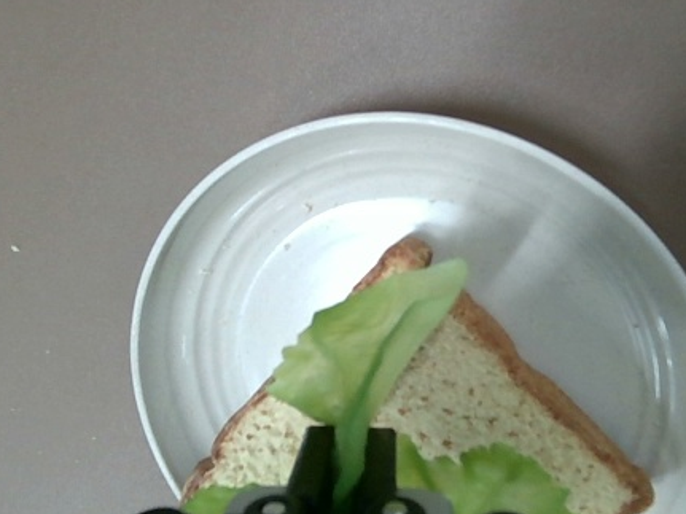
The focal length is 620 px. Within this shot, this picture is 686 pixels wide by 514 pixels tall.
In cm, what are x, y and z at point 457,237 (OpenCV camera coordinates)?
(3.7, -0.6, 19.8)

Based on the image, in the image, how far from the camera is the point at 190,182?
0.236 metres

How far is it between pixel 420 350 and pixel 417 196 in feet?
0.164

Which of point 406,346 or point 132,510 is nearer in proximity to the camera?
point 406,346

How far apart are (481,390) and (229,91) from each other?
0.440 feet

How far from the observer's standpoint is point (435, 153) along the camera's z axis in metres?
0.183

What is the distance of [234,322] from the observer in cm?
23.3

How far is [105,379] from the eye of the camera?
28.2cm

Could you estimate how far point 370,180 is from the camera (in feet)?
0.648

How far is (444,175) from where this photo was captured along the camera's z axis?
187 millimetres

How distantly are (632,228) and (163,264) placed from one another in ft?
0.496

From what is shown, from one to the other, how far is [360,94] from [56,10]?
0.121 metres

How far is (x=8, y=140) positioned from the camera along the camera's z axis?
260 millimetres

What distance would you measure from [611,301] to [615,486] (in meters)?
0.062

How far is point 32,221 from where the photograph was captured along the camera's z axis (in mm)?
268

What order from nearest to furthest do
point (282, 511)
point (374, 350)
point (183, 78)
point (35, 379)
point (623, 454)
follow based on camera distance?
point (282, 511)
point (374, 350)
point (623, 454)
point (183, 78)
point (35, 379)

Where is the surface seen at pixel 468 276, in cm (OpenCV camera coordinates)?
(4.2, 0.6, 20.1)

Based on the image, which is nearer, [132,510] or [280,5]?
[280,5]

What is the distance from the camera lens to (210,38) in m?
0.216

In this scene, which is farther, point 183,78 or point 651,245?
point 183,78

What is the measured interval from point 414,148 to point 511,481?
3.83 inches

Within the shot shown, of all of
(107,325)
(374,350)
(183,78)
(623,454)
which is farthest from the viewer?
(107,325)

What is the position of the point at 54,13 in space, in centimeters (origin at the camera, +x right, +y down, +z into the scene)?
(-10.6, -9.0, 23.4)
